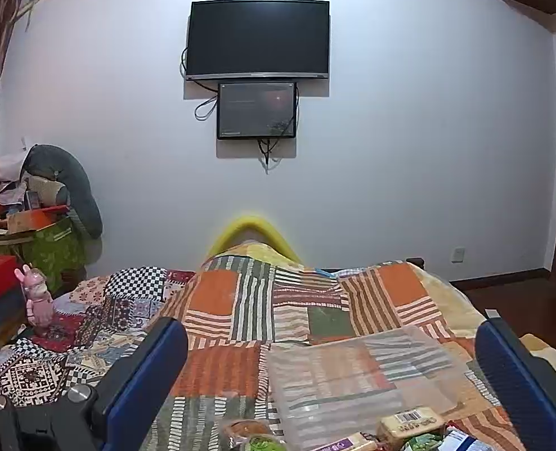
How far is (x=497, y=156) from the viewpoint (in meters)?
1.844

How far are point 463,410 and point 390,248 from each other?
160.5 cm

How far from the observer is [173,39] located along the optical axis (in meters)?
1.614

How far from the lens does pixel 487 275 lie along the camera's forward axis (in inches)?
80.29

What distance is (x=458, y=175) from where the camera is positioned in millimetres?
1861

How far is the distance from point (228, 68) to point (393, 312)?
1.388 m

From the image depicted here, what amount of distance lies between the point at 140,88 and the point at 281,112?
2.573 ft

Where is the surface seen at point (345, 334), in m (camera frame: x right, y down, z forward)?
(0.153, 0.257, 0.770)

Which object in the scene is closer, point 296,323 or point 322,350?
point 322,350

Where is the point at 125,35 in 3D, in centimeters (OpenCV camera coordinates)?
(-89.4, -103.9, 158.9)

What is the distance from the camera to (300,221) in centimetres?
187.2

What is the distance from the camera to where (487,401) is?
0.391m

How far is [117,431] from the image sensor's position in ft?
0.232

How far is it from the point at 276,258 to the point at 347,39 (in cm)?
128.6

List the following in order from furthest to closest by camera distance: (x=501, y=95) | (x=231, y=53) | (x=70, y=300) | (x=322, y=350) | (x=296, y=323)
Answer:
1. (x=501, y=95)
2. (x=231, y=53)
3. (x=70, y=300)
4. (x=296, y=323)
5. (x=322, y=350)

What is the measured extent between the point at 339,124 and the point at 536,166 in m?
1.453

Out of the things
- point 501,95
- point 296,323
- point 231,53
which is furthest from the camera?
point 501,95

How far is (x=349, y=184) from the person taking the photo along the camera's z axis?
183.9cm

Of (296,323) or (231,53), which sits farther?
(231,53)

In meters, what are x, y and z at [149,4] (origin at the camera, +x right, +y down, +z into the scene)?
(-0.773, -1.215, 1.554)

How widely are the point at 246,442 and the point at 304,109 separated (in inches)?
64.53

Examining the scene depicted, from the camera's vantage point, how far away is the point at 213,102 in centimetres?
170.7
